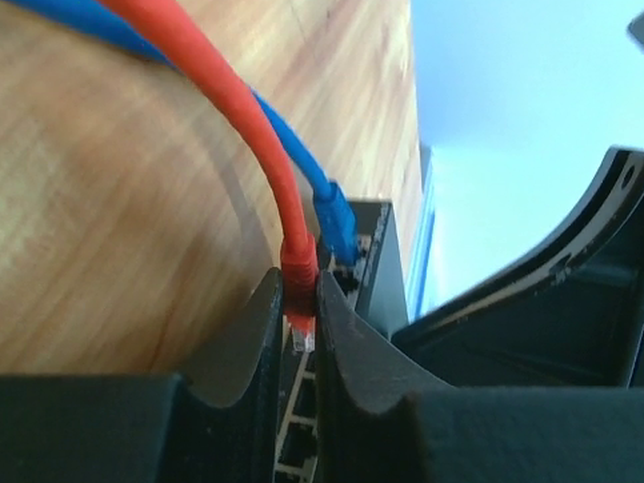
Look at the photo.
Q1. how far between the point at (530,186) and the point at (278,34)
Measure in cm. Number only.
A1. 47.1

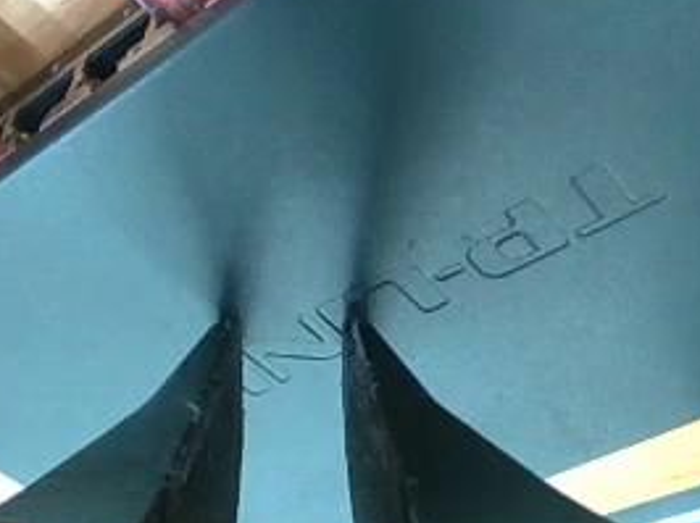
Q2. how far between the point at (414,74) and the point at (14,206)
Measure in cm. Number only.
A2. 5.4

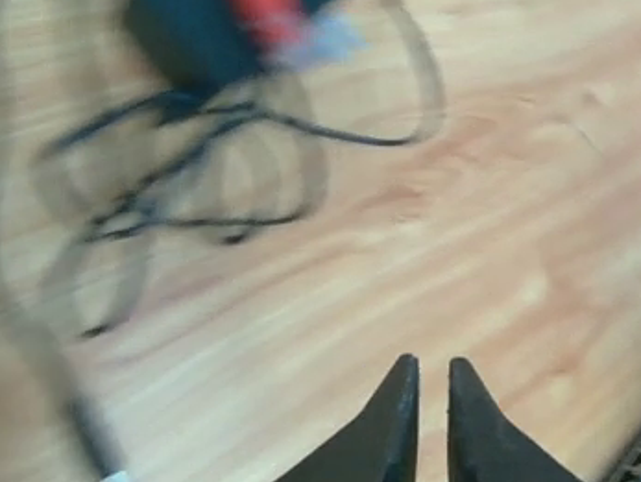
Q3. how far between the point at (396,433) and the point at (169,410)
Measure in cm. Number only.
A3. 15.8

